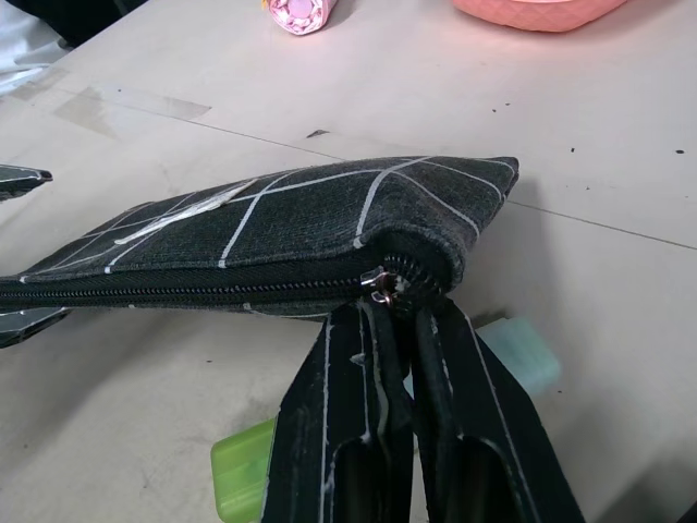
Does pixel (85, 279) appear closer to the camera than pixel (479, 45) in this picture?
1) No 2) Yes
2)
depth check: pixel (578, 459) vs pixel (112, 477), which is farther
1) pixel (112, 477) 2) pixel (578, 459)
1)
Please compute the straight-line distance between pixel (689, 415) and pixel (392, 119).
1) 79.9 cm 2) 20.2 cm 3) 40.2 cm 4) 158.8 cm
2)
